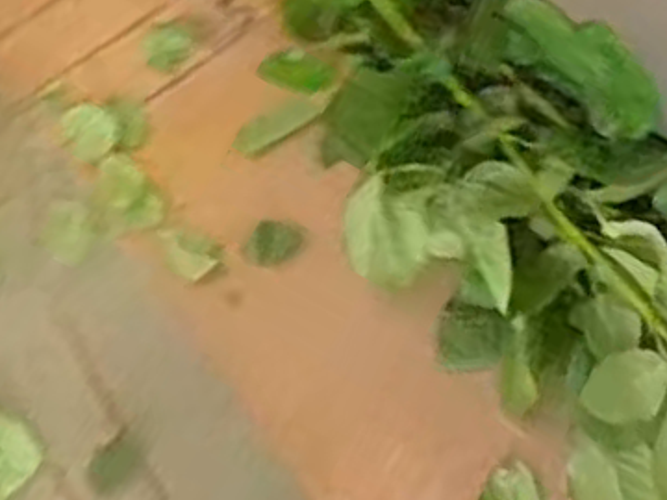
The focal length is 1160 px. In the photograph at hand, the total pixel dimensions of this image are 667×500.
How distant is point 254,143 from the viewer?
683 millimetres

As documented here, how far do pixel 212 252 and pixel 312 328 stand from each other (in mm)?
72

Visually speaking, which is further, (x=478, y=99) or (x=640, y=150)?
(x=478, y=99)

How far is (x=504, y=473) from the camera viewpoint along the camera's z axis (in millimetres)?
593

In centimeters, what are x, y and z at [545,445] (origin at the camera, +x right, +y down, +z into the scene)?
(10.9, 9.9, 59.3)

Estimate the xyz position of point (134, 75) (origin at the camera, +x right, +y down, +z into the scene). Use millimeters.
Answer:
(-116, -106, 714)

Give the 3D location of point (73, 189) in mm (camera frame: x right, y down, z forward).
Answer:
(-146, -36, 699)

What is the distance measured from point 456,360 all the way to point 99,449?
0.622 ft

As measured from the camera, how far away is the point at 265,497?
61.8 centimetres

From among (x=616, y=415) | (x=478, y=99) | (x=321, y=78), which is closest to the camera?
(x=616, y=415)

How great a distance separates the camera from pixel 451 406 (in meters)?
0.614

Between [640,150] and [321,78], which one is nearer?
[640,150]

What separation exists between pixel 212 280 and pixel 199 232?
3.0 centimetres

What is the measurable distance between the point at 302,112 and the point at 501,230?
157mm

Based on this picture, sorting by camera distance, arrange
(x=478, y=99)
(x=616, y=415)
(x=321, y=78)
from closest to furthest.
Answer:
(x=616, y=415) < (x=478, y=99) < (x=321, y=78)

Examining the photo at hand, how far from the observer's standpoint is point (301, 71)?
68.5 cm

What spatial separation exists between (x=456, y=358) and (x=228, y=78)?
217 millimetres

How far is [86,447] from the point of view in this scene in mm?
644

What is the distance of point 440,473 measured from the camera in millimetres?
603

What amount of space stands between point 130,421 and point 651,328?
27.6cm

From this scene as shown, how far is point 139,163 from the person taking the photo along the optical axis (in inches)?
27.37

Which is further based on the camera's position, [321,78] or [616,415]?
[321,78]

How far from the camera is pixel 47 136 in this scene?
2.344 feet
